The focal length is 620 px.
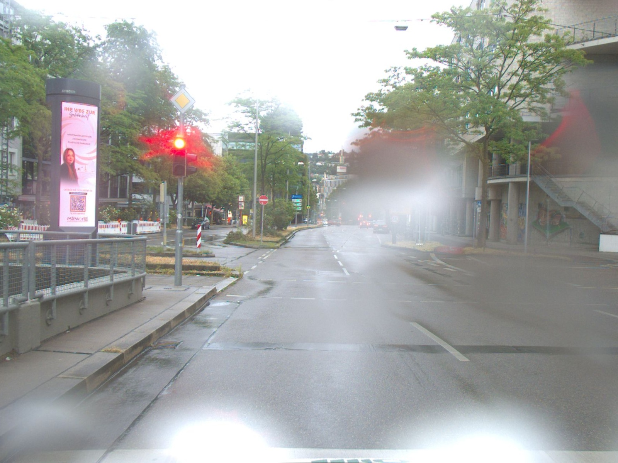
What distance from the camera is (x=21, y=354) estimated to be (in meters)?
6.55

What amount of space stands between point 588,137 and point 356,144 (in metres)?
19.7

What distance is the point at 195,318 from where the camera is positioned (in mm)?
10646

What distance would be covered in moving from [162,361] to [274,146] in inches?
1835

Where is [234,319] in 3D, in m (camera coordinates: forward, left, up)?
(10.35, 1.22, -1.38)

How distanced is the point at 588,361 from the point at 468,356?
1388mm

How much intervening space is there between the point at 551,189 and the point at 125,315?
38978 mm

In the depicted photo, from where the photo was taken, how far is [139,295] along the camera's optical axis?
1077 cm

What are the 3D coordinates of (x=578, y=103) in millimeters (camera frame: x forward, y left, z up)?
(42457, -18579, 8394)

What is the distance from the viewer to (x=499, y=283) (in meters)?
18.1

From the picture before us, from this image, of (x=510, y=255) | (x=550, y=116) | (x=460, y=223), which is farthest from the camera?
(x=460, y=223)

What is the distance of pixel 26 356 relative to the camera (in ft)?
21.6

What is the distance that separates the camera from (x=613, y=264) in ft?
91.0

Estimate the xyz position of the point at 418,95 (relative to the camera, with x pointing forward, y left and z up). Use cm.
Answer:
(3183, -562, 665)

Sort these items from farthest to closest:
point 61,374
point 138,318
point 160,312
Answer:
1. point 160,312
2. point 138,318
3. point 61,374

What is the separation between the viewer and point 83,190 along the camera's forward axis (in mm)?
17735

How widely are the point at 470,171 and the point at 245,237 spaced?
3281 cm

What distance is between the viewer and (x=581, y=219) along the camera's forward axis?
42.1 metres

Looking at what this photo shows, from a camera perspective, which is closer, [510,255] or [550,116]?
[510,255]

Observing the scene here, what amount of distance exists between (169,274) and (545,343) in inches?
453

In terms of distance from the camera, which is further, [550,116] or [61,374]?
[550,116]

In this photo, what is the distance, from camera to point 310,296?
14.0 m

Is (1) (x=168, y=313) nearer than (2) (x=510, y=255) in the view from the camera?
Yes
